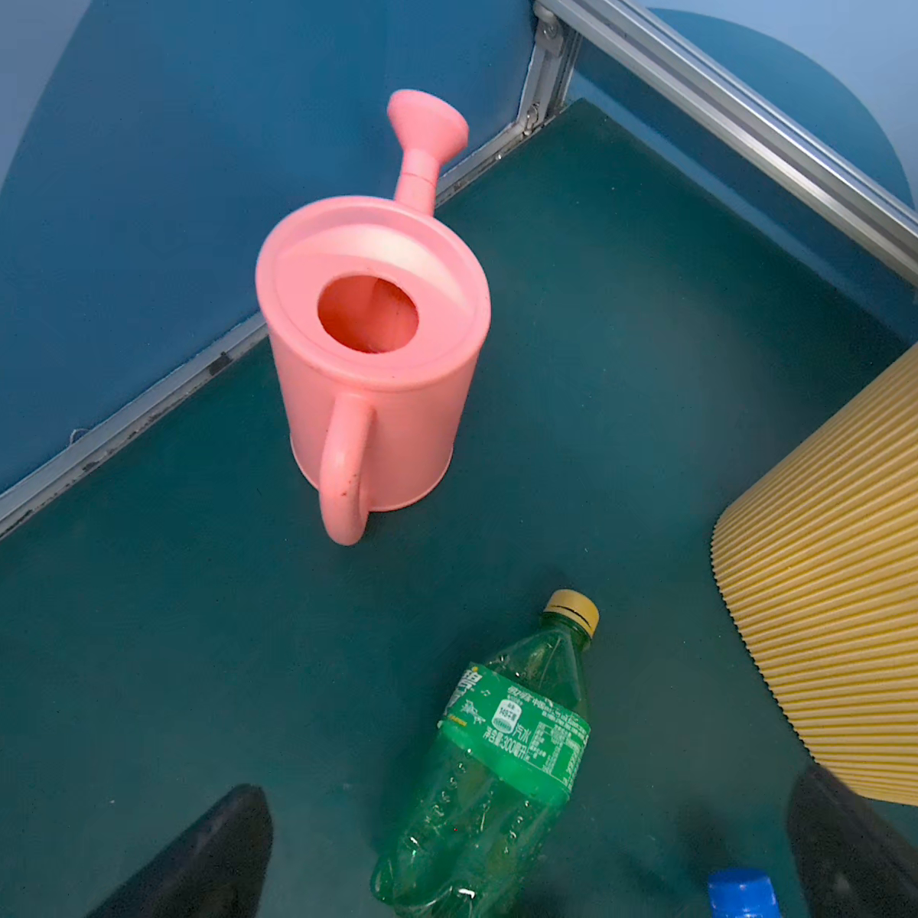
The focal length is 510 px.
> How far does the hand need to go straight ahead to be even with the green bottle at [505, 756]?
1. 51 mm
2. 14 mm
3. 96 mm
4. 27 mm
3.
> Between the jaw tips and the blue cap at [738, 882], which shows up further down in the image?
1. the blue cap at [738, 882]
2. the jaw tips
1.
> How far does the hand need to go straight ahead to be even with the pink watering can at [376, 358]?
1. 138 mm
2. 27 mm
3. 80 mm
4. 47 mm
1.
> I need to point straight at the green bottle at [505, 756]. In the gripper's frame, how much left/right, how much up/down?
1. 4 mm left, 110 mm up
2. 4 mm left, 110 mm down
2.
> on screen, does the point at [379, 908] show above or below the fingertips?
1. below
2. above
1.
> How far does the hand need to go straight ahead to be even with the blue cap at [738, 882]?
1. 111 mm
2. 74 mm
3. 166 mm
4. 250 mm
2.
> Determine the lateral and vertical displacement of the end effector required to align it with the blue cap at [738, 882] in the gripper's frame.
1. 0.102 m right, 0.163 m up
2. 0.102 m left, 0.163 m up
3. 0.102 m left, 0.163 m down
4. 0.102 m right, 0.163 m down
4.
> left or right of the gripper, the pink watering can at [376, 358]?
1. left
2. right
1.
